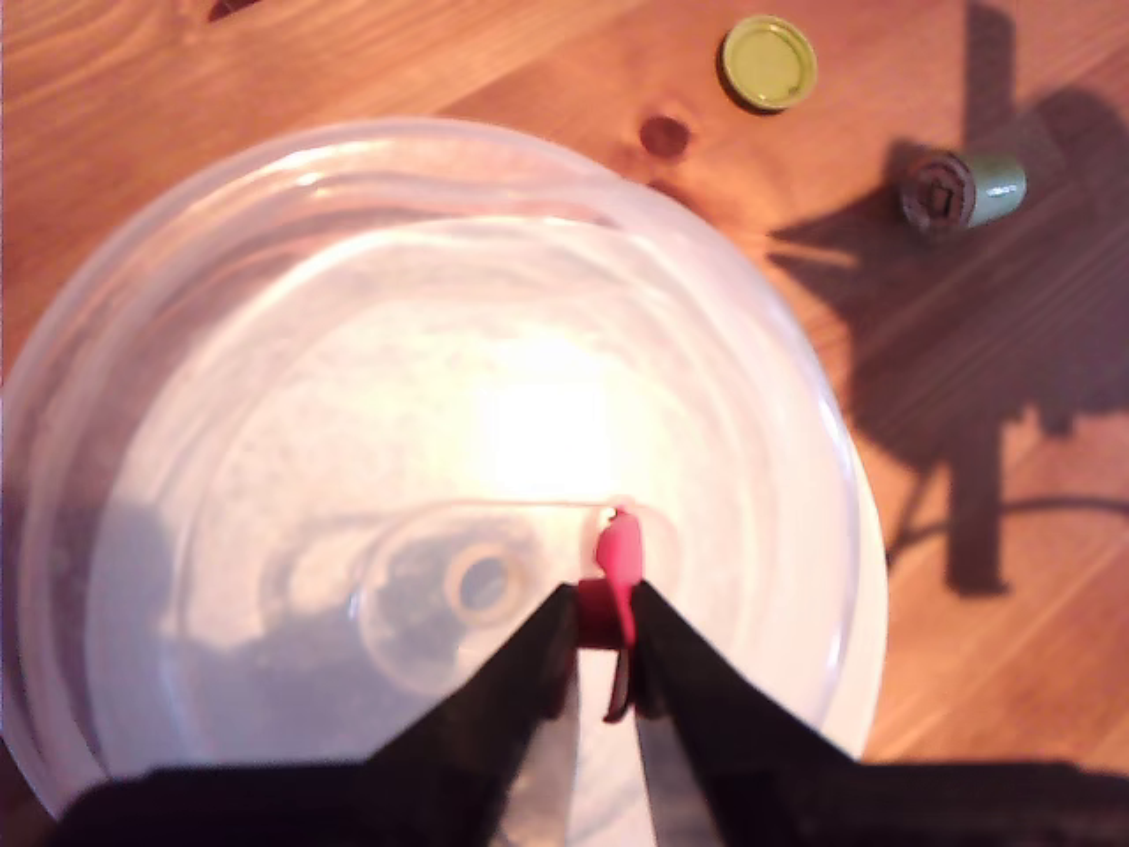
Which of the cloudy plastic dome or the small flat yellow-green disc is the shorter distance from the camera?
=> cloudy plastic dome
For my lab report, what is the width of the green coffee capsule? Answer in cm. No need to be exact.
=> 2
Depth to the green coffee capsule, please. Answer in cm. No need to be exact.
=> 24
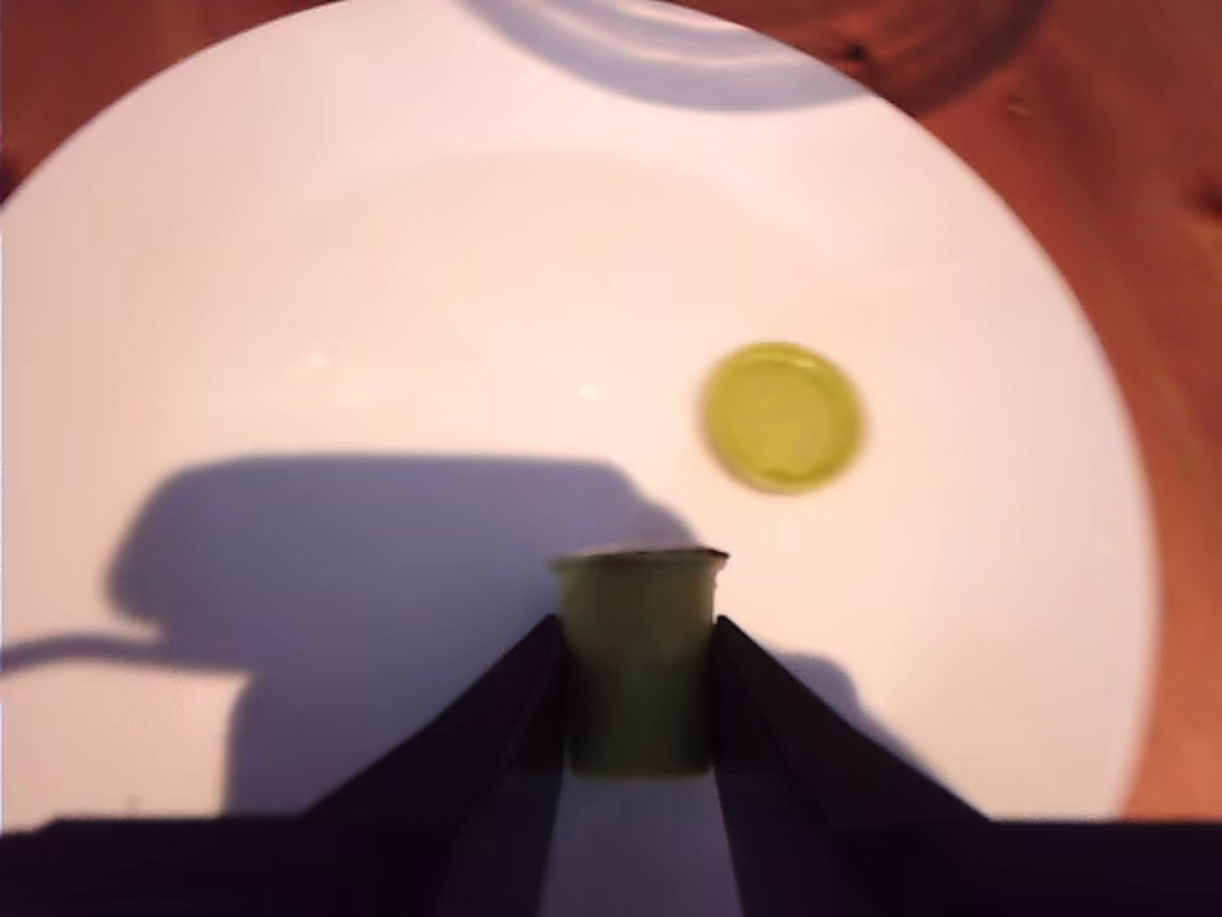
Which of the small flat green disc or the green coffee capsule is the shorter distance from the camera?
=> green coffee capsule
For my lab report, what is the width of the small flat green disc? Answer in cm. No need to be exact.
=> 3
